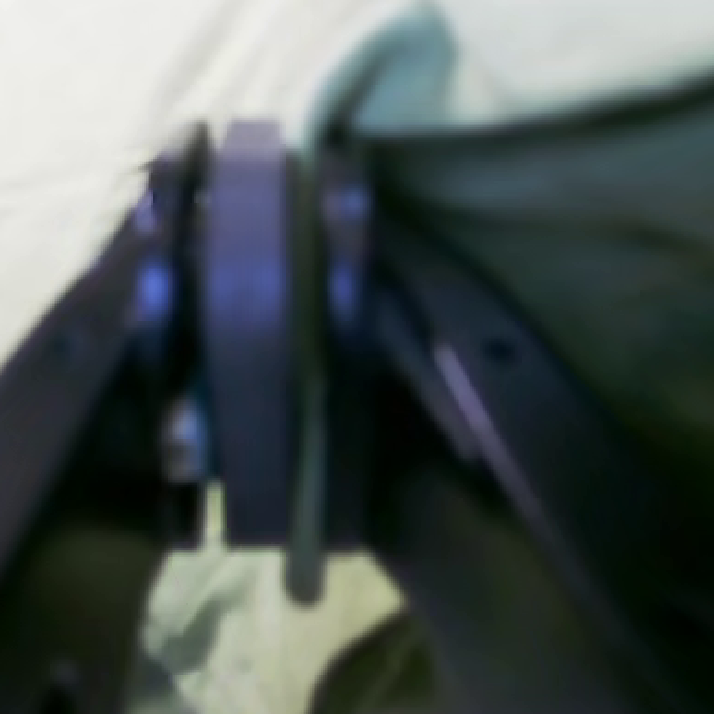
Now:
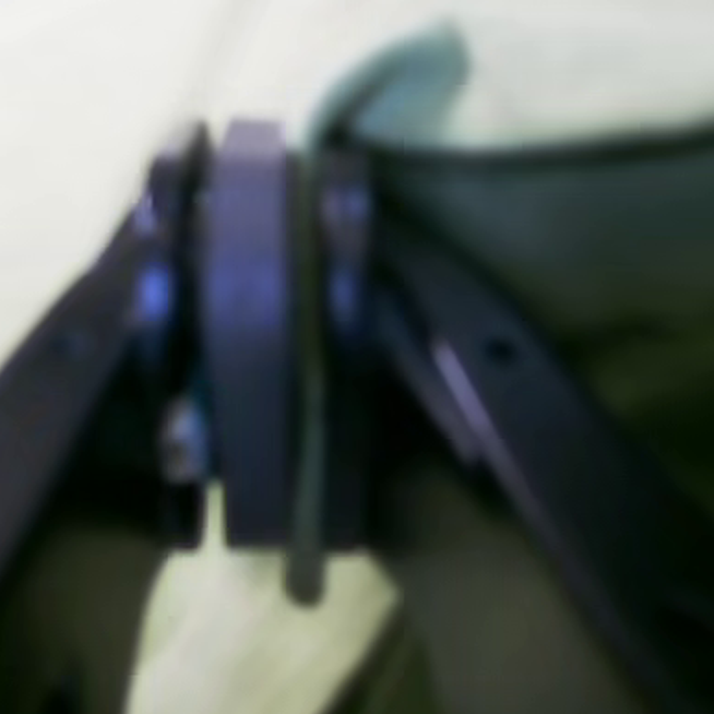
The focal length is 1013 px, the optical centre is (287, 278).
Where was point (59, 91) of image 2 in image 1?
[84, 37]
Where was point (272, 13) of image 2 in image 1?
out of view
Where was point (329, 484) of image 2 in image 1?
on the gripper
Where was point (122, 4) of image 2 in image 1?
out of view
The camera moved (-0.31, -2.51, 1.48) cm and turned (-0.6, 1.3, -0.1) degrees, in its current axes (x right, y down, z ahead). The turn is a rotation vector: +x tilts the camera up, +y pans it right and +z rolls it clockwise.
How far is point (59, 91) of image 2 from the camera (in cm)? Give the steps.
Match in image 1: (84, 37)
Lens distortion: small
With the camera's turn undone = (84, 37) rotated by (0.6, -1.3, 0.1) degrees = (60, 24)
Shift in y = 24 - 91 = -67 px
Pixels from centre = 24 - 278 = -254 px
Depth = (focal length * move down - pixels from centre * move ahead) / shift = (1013 * (-2.51) - (-254) * 1.48) / (-67) = (-2542.63 - (-375.92)) / (-67) = -2166.71 / (-67) = 32.3 cm
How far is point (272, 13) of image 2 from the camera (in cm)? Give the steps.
Match in image 1: out of view, so can't triangulate
Depth by eye ≈ 26.6 cm
